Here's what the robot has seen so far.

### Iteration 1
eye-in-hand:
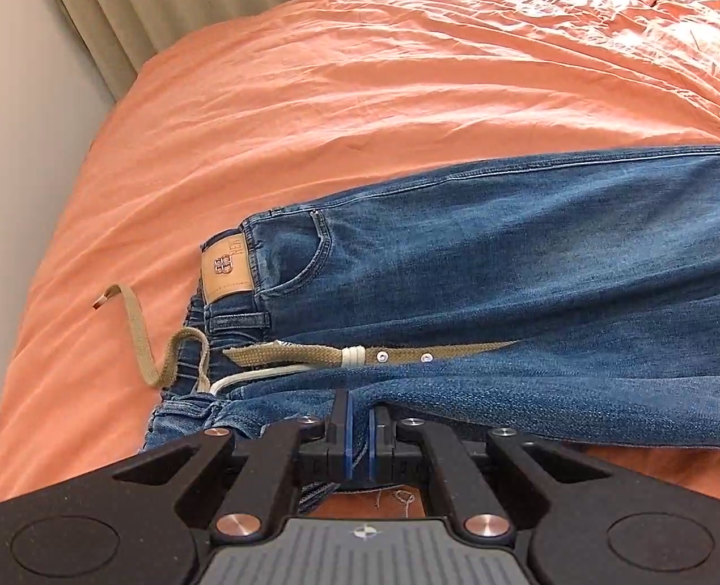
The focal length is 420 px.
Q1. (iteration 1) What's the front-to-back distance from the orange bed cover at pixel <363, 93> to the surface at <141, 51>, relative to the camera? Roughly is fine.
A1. Approx. 794 millimetres

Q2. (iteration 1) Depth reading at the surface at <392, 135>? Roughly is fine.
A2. Approx. 449 millimetres


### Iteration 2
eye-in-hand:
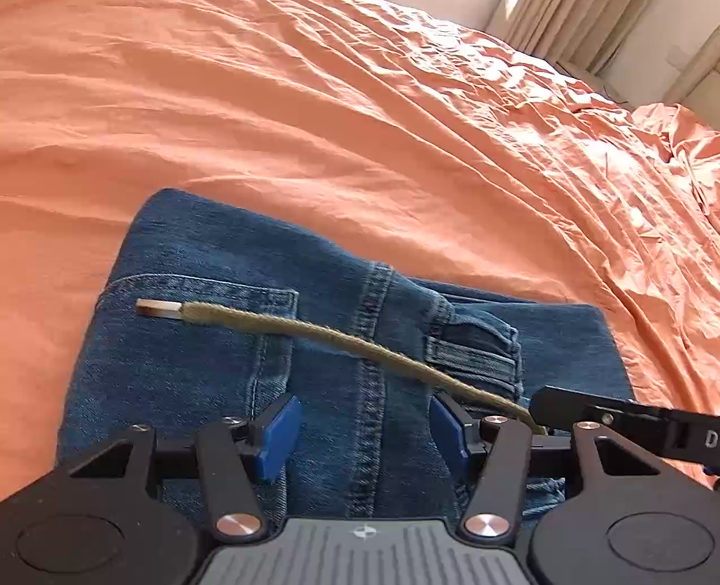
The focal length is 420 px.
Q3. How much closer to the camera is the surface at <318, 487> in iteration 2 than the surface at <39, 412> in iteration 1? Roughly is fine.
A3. 159 millimetres

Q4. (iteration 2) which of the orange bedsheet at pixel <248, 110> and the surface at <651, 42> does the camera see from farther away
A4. The surface at <651, 42>

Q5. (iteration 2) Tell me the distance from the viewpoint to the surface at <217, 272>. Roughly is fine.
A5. Approx. 205 millimetres

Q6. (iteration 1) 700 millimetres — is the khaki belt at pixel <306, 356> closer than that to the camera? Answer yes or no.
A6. Yes

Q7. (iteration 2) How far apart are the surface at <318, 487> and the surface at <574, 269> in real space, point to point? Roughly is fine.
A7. Approx. 354 millimetres

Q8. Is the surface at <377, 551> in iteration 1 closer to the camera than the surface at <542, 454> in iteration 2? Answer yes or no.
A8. Yes

